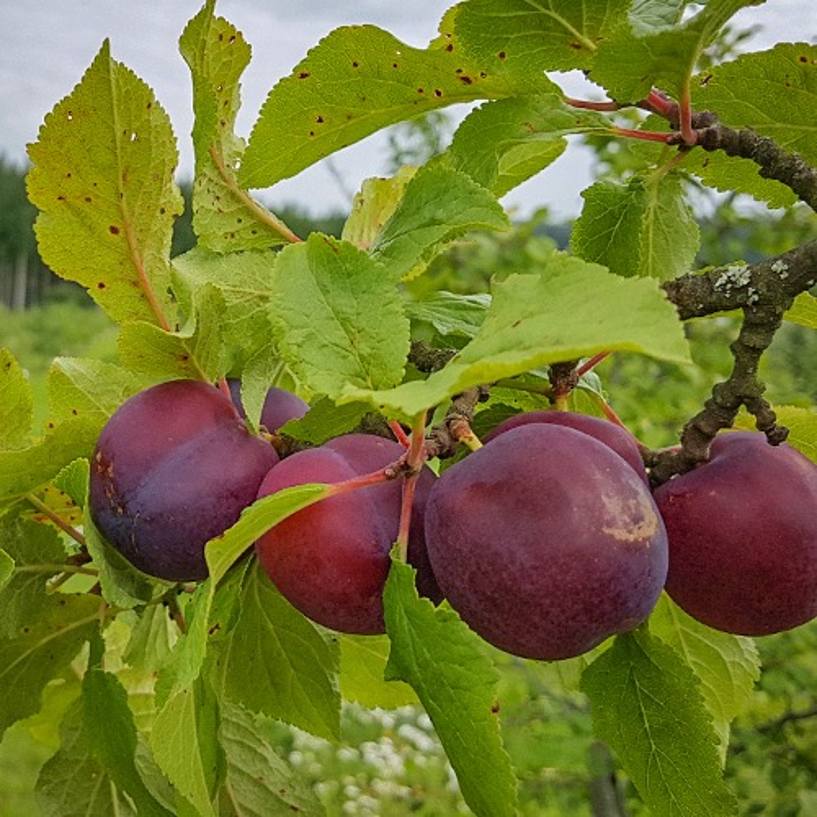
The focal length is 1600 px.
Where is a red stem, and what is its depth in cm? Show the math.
Pixel: (410, 482)
Opposite edges: (401, 561), (420, 412)
Span in the image = sqrt((420 - 401)**2 + (561 - 412)**2) = 150 px
Physical span ~ 3.0 cm
Distance = focal length * physical span / span in the image = 1600 * 3.0 / 150 = 32.0 cm
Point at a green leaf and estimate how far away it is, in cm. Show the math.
Pixel: (546, 332)
Opposite edges: (340, 401), (664, 296)
Span in the image = sqrt((664 - 340)**2 + (401 - 296)**2) = 341 px
Physical span ~ 5.8 cm
Distance = focal length * physical span / span in the image = 1600 * 5.8 / 341 = 27.2 cm
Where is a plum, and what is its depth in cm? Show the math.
Pixel: (546, 541)
Opposite edges: (438, 479), (654, 603)
Span in the image = sqrt((654 - 438)**2 + (603 - 479)**2) = 249 px
Physical span ~ 4.7 cm
Distance = focal length * physical span / span in the image = 1600 * 4.7 / 249 = 30.2 cm
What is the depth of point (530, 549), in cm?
29.7
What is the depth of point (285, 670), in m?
0.391
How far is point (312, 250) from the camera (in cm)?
31.8
